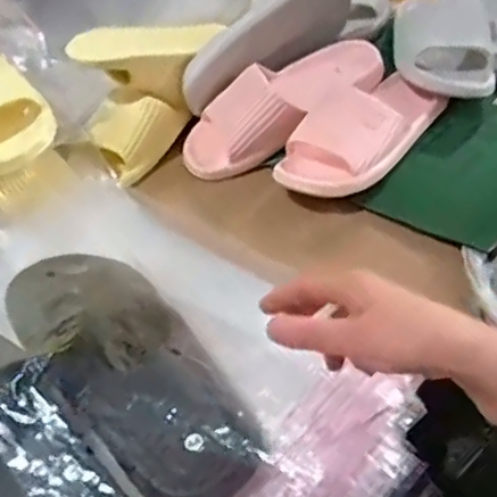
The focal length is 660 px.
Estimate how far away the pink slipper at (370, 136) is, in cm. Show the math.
Opposite edges: (403, 78), (302, 195)
True span across the line of sight ≈ 17.4 cm
Apparent span = sqrt((403 - 302)^2 + (195 - 78)^2) = 155 px
Depth = focal length * true span / apparent span = 660 * 17.4 / 155 = 74.1 cm
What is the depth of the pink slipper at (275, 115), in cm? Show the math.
Opposite edges: (186, 167), (368, 41)
True span across the line of sight ≈ 26.5 cm
Apparent span = sqrt((368 - 186)^2 + (167 - 41)^2) = 221 px
Depth = focal length * true span / apparent span = 660 * 26.5 / 221 = 79.1 cm
